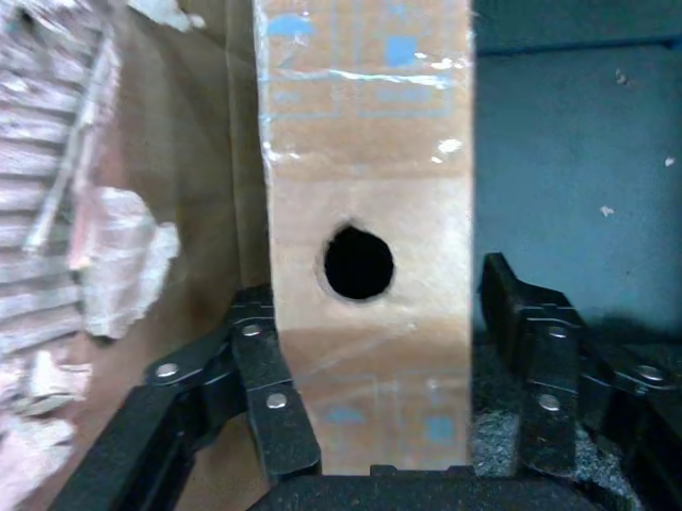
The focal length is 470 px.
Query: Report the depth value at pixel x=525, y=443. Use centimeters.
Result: 8.2 cm
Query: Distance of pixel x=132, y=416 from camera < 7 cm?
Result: no
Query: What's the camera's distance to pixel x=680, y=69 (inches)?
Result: 8.8 in
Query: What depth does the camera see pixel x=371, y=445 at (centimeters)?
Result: 12.2 cm
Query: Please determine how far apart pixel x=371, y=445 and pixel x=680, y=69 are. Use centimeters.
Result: 24.4 cm
